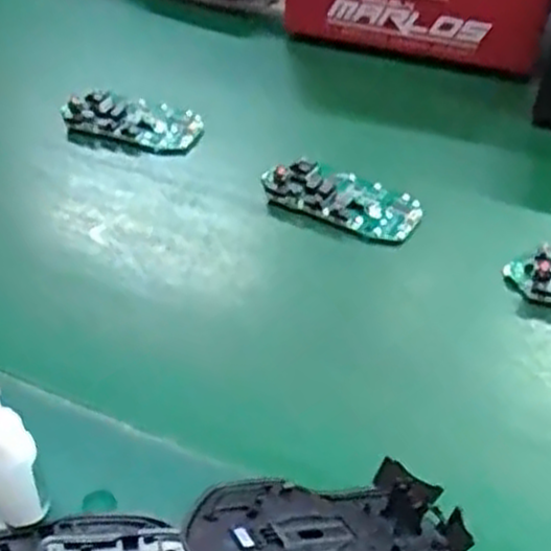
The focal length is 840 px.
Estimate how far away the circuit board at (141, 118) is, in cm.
57.0
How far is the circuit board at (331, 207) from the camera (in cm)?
50.7
